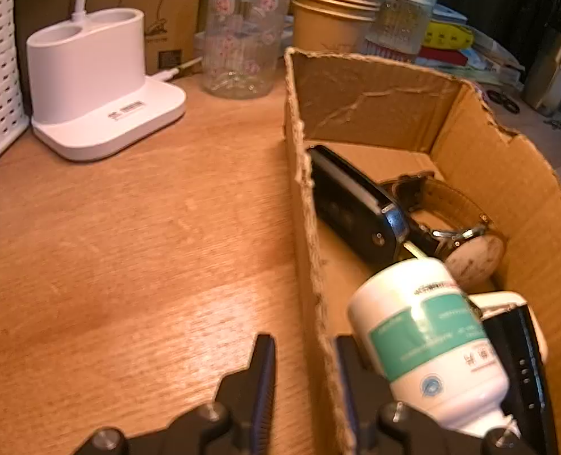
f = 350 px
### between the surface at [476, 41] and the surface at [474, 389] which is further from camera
I think the surface at [476, 41].

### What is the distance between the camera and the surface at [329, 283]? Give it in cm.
15.1cm, roughly.

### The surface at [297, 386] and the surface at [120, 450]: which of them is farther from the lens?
Looks like the surface at [297, 386].

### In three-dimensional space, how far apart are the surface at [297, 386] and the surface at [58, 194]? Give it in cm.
16.0cm or so.

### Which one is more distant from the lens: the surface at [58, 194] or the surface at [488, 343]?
My answer is the surface at [58, 194].

